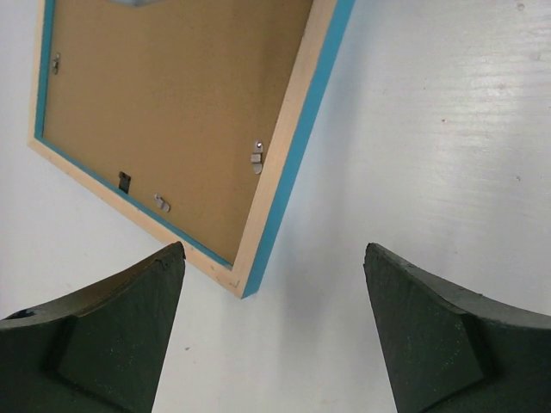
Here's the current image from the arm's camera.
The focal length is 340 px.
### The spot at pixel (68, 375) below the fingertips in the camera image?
Yes.

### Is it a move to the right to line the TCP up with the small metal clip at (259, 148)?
No.

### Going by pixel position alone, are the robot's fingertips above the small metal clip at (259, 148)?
No.

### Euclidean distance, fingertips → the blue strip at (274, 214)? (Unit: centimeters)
The fingertips are 7.3 centimetres from the blue strip at (274, 214).

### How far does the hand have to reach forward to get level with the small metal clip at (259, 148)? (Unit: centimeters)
Around 9.5 centimetres to go.

